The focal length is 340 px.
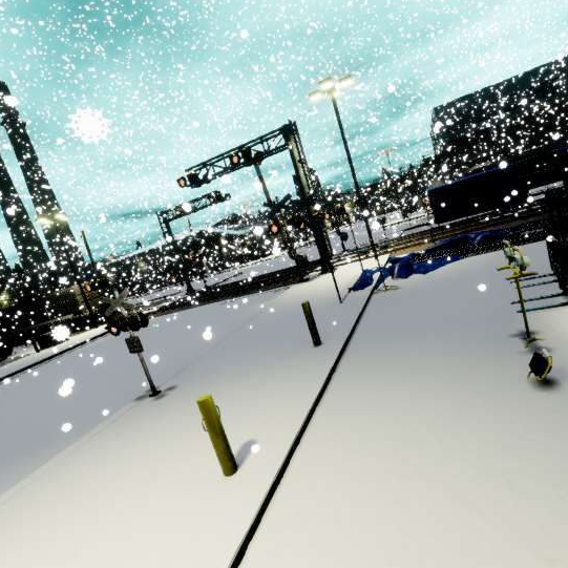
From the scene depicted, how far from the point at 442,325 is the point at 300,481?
5.06 metres

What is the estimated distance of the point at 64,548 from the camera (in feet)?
14.4

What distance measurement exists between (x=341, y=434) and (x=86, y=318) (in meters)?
32.4

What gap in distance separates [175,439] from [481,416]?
5.03m

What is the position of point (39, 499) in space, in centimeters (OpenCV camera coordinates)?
(-397, 351, 571)

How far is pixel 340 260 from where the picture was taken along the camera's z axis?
2355 centimetres

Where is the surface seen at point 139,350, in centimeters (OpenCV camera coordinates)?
(-360, 165, 861)

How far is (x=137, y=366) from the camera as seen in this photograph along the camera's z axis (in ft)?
44.0

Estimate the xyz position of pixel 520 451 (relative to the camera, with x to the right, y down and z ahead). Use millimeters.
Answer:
(2644, 1875, 3638)

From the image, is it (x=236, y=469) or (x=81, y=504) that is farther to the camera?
(x=81, y=504)

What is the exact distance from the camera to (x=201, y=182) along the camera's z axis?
22675 mm

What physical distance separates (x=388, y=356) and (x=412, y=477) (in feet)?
11.0

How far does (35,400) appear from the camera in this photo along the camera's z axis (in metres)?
13.3

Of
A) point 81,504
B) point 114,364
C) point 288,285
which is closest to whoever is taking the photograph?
point 81,504

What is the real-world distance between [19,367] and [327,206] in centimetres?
2432

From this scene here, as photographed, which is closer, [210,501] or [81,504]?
[210,501]

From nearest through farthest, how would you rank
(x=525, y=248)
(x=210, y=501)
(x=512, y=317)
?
(x=210, y=501)
(x=512, y=317)
(x=525, y=248)

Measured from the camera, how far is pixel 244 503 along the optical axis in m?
4.09

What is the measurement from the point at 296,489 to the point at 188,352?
9.70 metres

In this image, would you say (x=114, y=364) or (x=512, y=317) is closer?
(x=512, y=317)

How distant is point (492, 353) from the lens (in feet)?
19.1

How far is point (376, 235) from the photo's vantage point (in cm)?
3559

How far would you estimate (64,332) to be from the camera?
2718 mm
